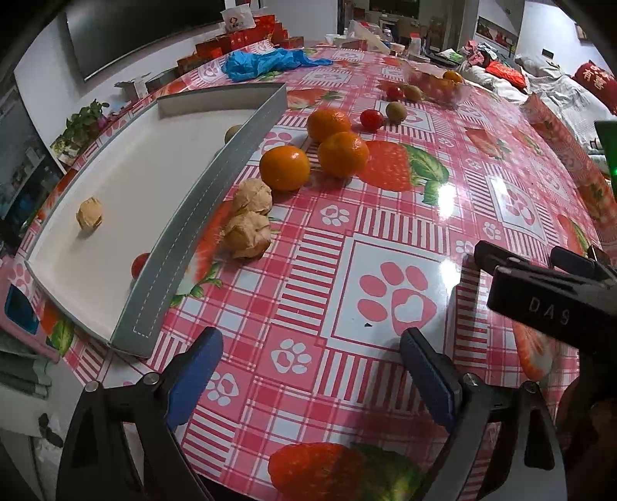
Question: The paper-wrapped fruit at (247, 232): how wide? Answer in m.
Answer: Approximately 0.026 meters

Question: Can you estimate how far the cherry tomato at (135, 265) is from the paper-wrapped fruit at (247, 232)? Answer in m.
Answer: Approximately 0.074 meters

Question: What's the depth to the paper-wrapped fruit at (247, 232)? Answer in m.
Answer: Approximately 0.123 meters

